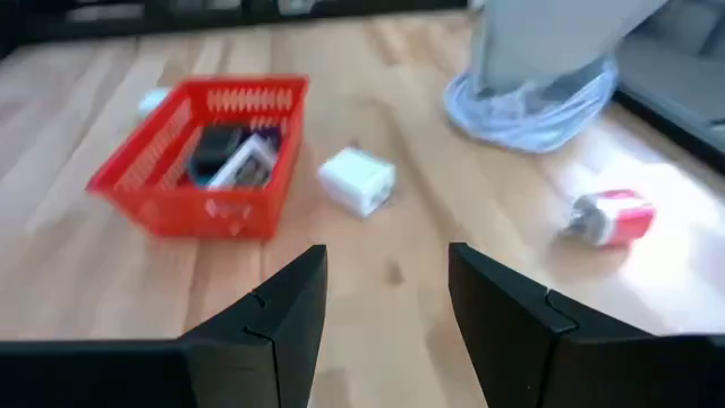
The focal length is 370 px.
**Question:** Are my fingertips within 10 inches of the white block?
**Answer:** Yes.

